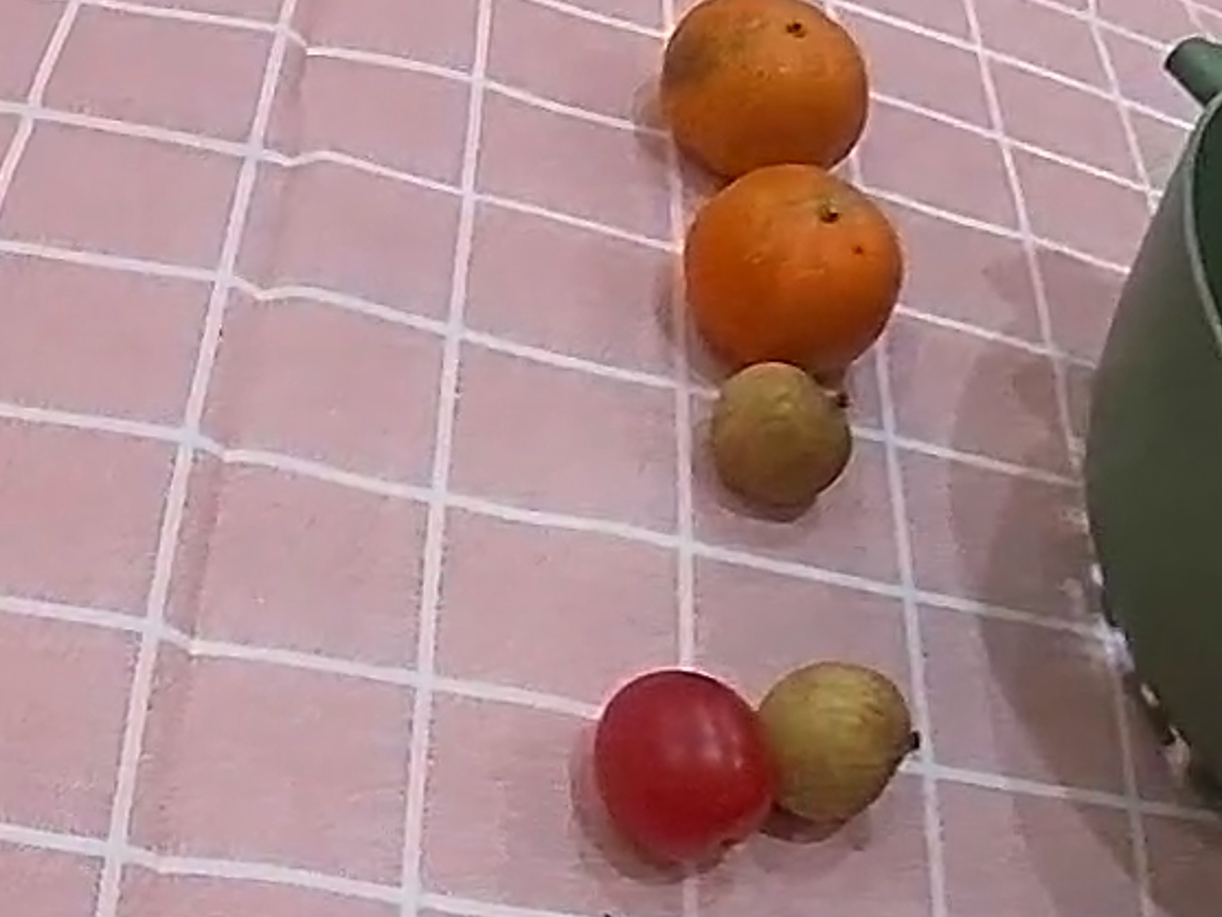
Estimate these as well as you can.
If this photo were cropped to just its right half, would most of the small brown fruit at 832,720 survive the crop?
Yes.
Which side of the frame should the arm head for if it wants to touch the small brown fruit at 832,720: right or left?
Right.
